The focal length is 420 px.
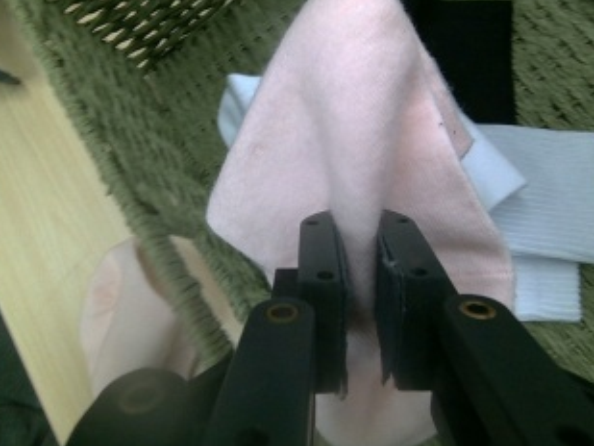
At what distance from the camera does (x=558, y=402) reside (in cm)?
4.9

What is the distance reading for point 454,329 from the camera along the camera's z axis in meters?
0.065

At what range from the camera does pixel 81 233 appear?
0.987 ft

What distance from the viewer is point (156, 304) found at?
0.278m

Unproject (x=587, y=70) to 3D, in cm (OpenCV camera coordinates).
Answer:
(16.0, -8.4, 22.0)

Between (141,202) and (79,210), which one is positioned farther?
(79,210)

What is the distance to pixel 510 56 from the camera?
229 millimetres

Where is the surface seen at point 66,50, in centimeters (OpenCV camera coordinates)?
(-10.2, -7.7, 19.0)

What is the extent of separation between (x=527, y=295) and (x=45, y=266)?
31.3 cm

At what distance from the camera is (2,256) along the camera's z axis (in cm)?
31.7

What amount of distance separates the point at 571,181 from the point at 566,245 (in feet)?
0.109

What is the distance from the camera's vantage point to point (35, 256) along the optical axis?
1.014 ft

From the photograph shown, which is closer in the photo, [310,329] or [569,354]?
[310,329]

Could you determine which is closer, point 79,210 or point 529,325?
point 529,325

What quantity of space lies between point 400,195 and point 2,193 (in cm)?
32.7

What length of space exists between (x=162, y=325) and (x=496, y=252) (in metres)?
0.223

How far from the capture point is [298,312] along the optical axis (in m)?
0.071
